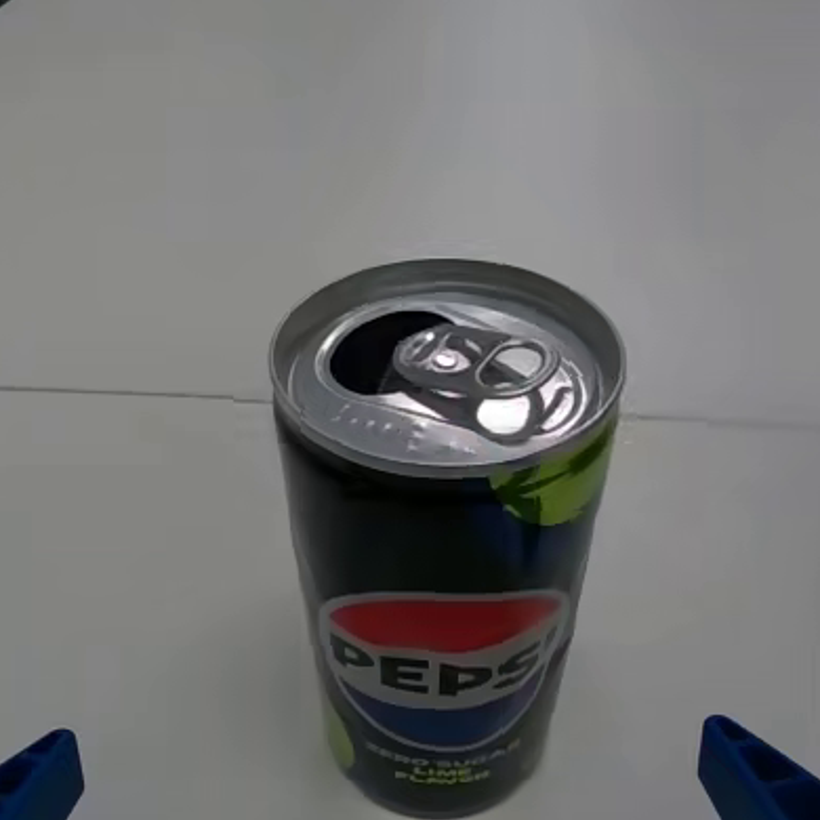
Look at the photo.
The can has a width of 4.9 cm.
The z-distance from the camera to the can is 11.5 cm.
